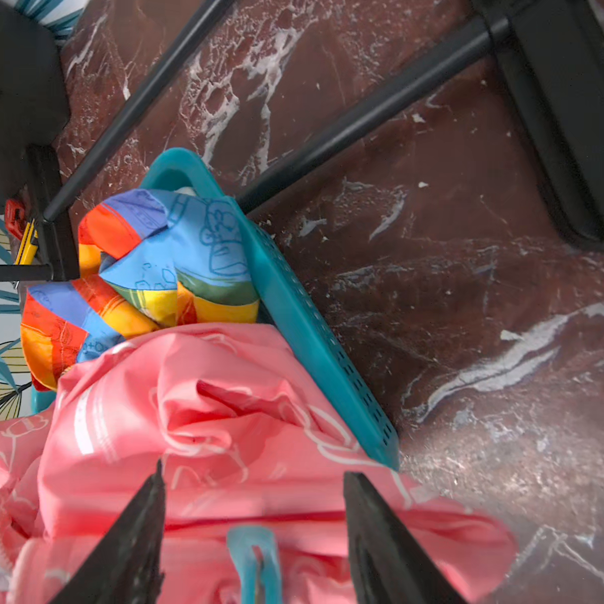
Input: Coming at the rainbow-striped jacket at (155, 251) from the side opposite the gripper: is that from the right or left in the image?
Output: Left.
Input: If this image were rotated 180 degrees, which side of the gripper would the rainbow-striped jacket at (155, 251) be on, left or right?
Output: Right.
